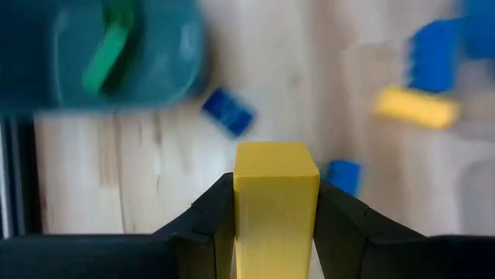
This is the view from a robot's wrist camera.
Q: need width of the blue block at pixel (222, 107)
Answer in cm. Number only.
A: 2.7
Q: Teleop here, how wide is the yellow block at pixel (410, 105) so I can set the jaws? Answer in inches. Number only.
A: 1.2
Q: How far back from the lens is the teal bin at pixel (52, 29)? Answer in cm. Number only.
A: 27.9
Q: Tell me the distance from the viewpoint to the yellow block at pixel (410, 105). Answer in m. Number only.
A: 0.236
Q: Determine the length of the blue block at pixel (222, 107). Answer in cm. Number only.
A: 4.9
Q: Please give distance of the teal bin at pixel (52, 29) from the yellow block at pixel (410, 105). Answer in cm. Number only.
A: 38.9
